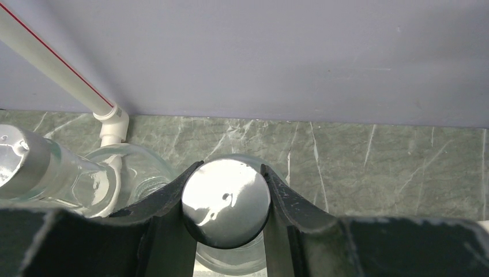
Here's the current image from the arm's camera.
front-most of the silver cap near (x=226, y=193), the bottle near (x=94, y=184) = The silver cap.
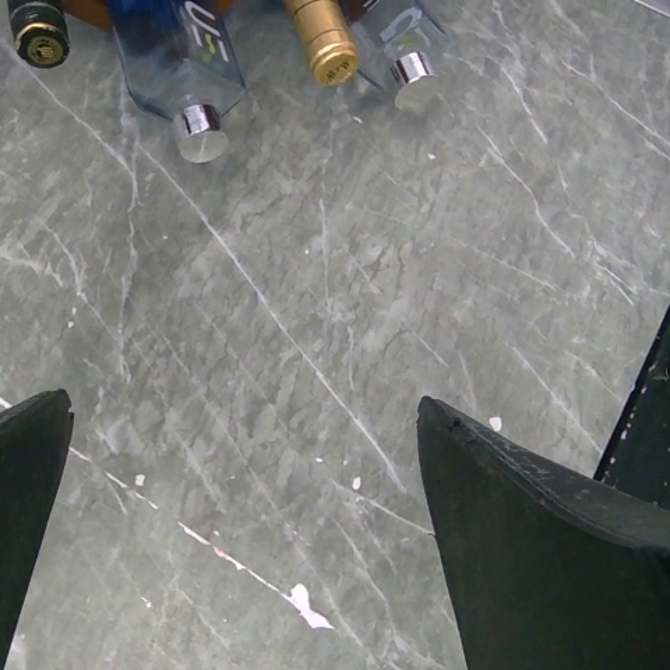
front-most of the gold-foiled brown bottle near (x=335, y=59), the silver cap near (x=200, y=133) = The gold-foiled brown bottle.
